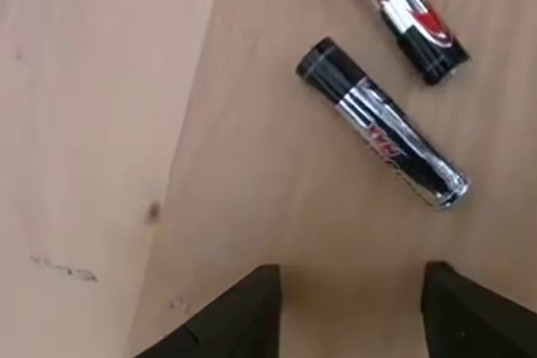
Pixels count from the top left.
Tell me the distance from the viewpoint to the small dark battery located at x=328, y=67.
around 94 millimeters
What's the physical length of the small dark battery located at x=328, y=67?
around 41 millimeters
